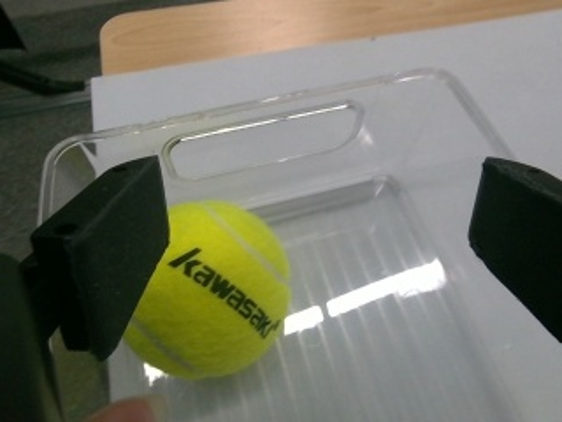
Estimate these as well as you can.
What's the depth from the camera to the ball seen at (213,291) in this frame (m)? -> 0.127
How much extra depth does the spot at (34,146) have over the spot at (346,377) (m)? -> 0.908
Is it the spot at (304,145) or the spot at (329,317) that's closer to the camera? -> spot at (329,317)
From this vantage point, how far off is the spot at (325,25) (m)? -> 0.326
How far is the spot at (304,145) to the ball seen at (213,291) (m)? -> 0.127
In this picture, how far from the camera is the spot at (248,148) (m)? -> 0.225
